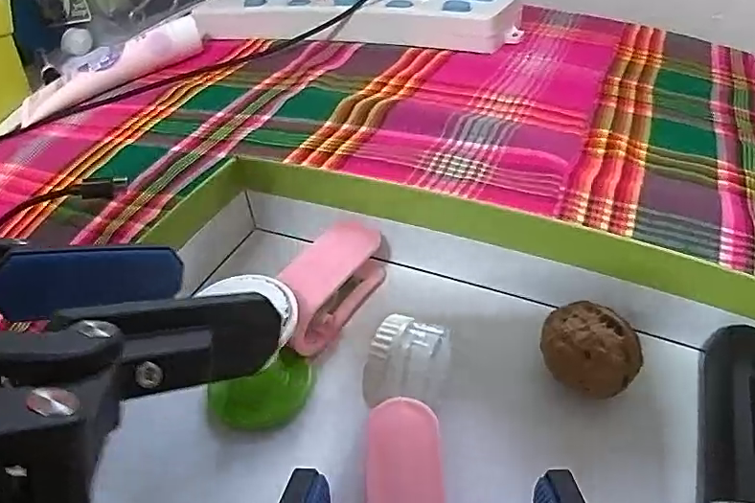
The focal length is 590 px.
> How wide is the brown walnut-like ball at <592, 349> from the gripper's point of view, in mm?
roughly 29 mm
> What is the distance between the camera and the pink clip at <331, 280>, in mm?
The depth is 174 mm.
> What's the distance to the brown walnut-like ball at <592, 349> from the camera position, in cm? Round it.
That's 15 cm.
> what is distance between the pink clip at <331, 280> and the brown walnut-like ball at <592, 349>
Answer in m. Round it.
Approximately 0.08 m.
